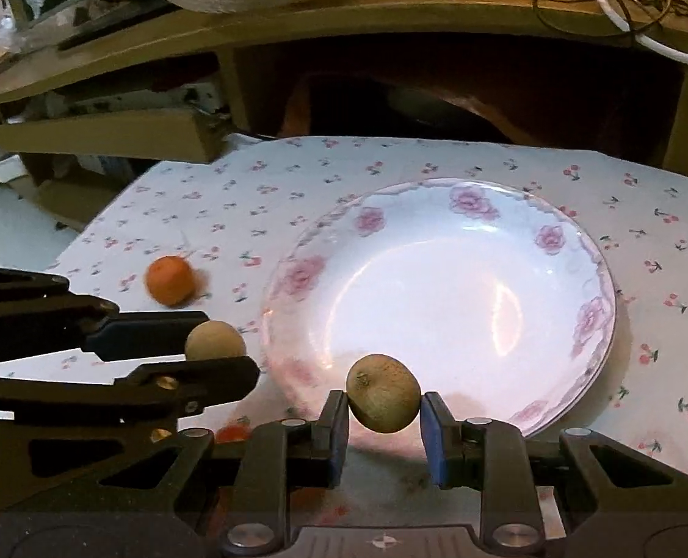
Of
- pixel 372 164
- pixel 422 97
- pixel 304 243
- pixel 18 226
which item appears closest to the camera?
pixel 304 243

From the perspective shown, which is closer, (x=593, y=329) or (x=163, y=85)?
(x=593, y=329)

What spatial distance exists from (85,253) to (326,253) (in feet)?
0.812

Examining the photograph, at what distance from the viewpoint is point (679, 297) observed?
0.703 feet

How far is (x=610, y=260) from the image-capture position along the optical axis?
0.245m

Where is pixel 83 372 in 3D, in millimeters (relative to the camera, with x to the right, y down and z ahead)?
(-182, 63, 273)

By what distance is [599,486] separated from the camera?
59 millimetres

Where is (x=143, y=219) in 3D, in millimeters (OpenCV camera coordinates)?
(-185, -55, 385)

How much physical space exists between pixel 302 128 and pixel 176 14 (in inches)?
10.62

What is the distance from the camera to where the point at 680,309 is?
0.683ft

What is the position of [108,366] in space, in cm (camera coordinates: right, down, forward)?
(-16.1, 5.8, 27.5)

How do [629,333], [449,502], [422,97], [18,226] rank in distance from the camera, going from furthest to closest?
[18,226], [422,97], [629,333], [449,502]

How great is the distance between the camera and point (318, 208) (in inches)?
13.44

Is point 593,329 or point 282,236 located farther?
point 282,236

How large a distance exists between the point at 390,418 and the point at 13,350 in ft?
0.440

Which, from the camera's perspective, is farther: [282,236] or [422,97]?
[422,97]

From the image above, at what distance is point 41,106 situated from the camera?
592 millimetres

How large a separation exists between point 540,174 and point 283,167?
218 mm

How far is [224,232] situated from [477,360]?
8.65 inches

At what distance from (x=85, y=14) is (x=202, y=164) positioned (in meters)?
0.890

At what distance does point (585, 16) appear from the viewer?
23.9 centimetres

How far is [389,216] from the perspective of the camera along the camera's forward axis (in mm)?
285

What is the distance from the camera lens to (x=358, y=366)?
139 mm
